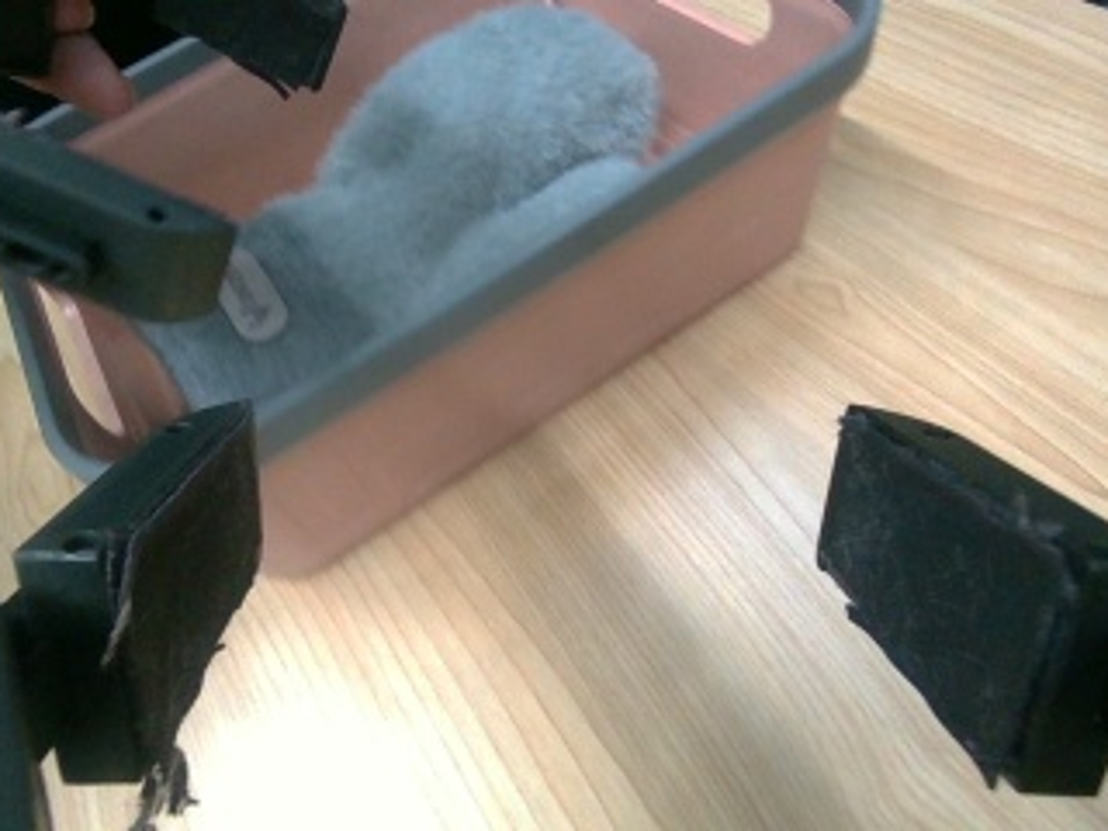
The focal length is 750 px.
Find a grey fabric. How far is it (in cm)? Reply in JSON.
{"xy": [489, 147], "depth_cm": 25.7}
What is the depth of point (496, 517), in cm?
25.0
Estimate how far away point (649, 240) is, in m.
0.216
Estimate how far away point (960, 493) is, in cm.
6.9
